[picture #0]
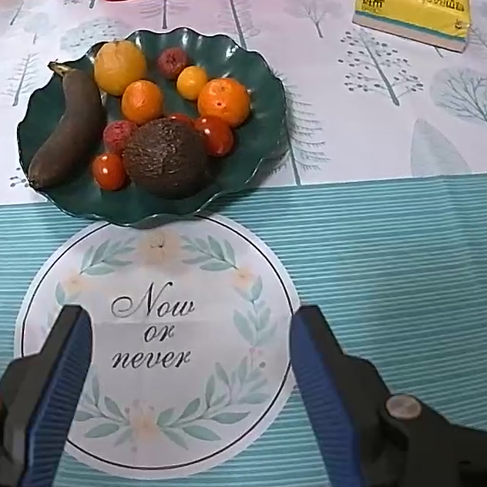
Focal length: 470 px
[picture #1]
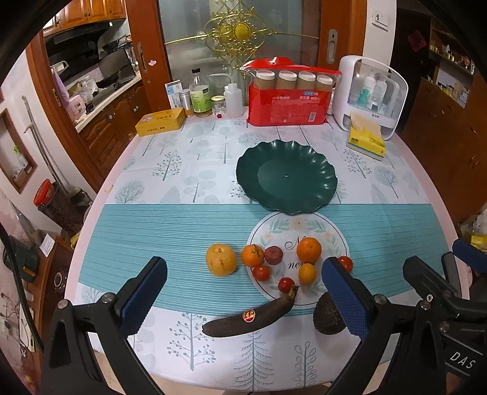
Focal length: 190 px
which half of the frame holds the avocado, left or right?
Right.
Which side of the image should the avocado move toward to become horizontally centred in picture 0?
Right.
